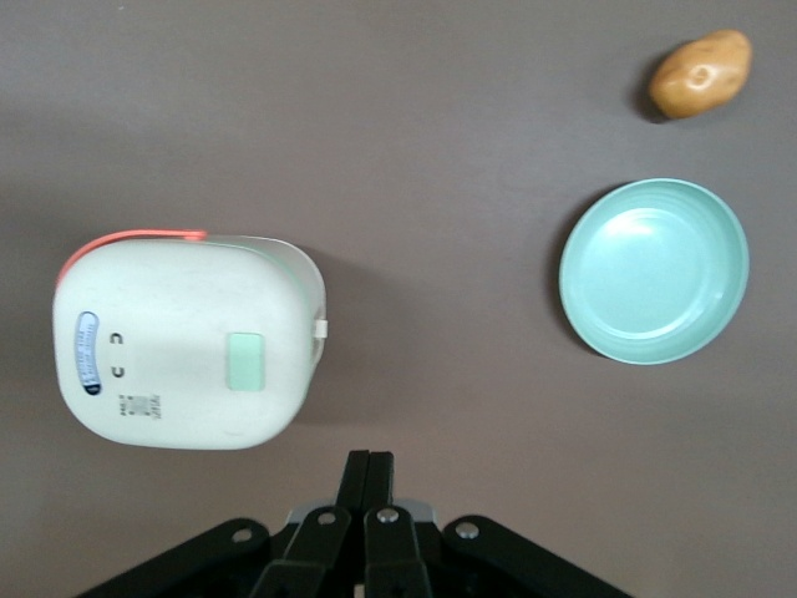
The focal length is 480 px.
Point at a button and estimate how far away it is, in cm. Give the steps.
Position in the image: (244, 345)
Edge pixels: (246, 333), (246, 390)
Apparent span = 390 - 333 = 57 px
True span: about 4.3 cm
Distance from the camera = focal length * true span / apparent span = 480 * 4.3 / 57 = 36.2 cm
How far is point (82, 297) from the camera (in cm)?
33.6
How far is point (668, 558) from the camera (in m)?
0.59
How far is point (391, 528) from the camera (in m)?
0.10
